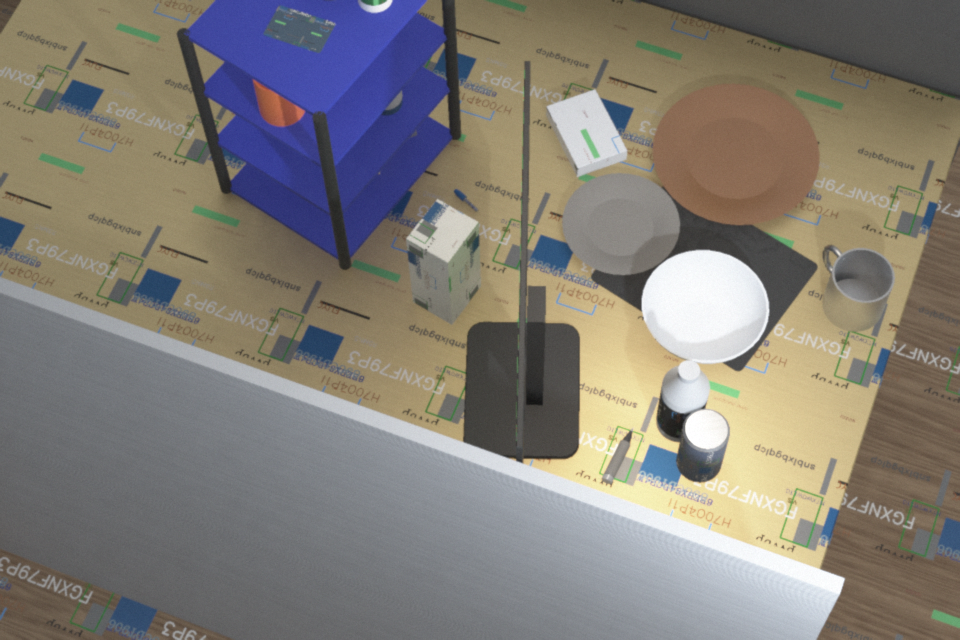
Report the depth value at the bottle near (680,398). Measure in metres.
About 2.48 m.
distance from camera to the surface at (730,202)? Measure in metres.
About 2.77 m.
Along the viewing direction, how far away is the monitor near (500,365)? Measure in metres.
About 2.64 m.
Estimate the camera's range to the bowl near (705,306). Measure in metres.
About 2.69 m.
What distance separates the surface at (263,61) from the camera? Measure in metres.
About 2.41 m.
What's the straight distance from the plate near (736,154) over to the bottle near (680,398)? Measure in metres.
About 0.51 m.
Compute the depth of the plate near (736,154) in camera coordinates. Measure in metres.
About 2.81 m.
